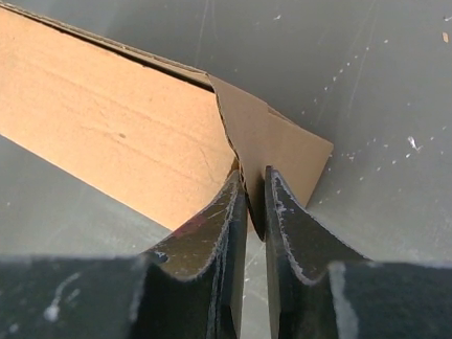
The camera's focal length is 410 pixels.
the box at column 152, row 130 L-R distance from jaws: left by 2 inches
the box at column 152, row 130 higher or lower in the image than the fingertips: higher
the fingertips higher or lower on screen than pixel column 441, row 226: higher
